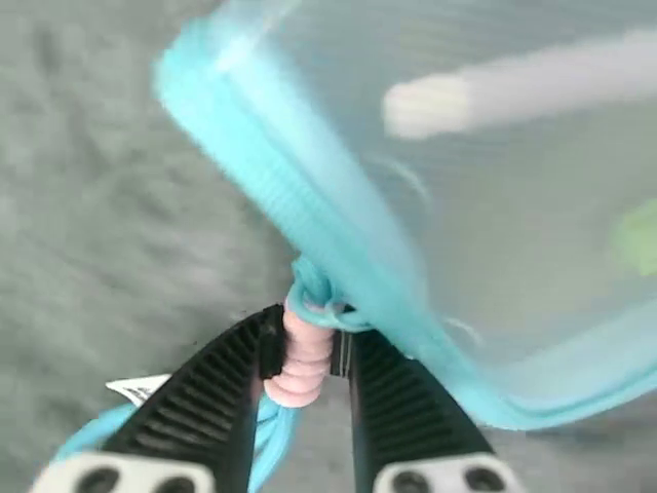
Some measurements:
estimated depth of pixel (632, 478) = 184 millimetres
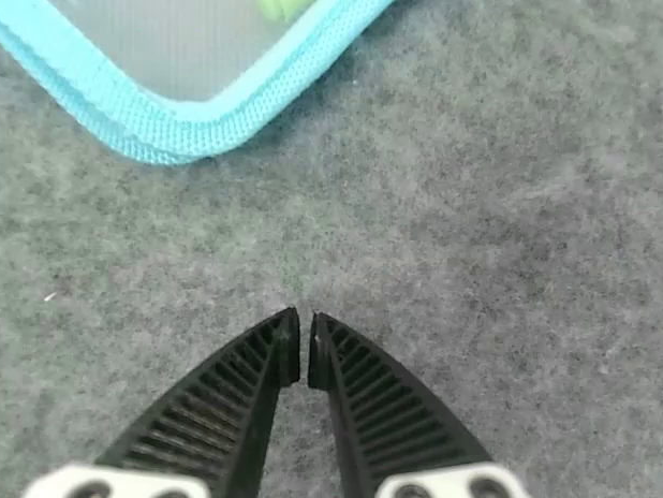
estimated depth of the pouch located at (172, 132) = 144 millimetres
